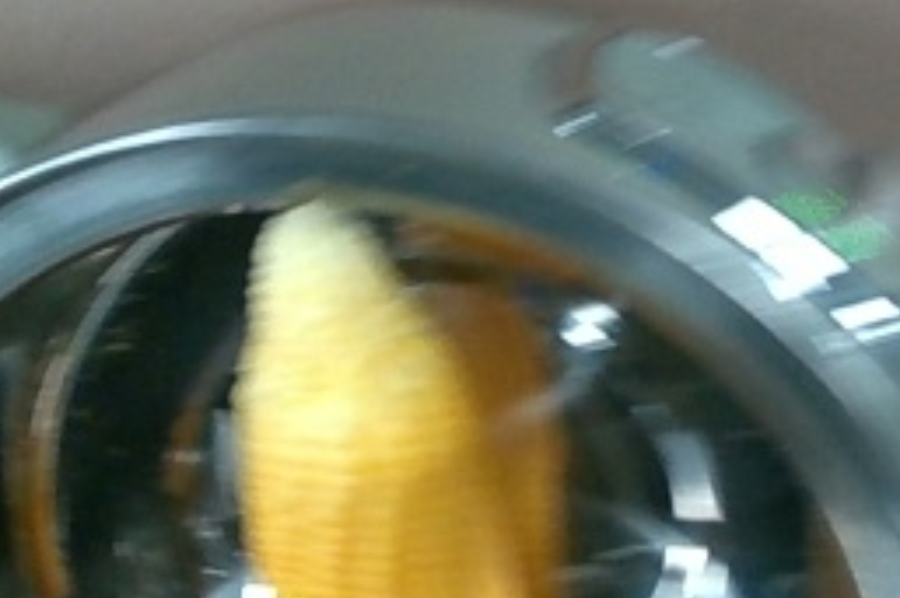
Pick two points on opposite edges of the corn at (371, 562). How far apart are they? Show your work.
True span ≈ 5.1 cm
Opposite edges: (259, 567), (522, 557)
Span in pixels = √((522 - 259)² + (567 - 557)²) = 263 px
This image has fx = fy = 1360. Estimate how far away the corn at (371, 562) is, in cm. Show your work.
Distance = focal length × true span / span in pixels = 1360 × 5.1 / 263 = 26.4 cm
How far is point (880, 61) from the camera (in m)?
0.339
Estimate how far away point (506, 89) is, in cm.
24.3
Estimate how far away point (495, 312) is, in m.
0.261
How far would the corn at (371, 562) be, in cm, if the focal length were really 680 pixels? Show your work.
Distance = focal length × true span / span in pixels = 680 × 5.1 / 263 = 13.2 cm
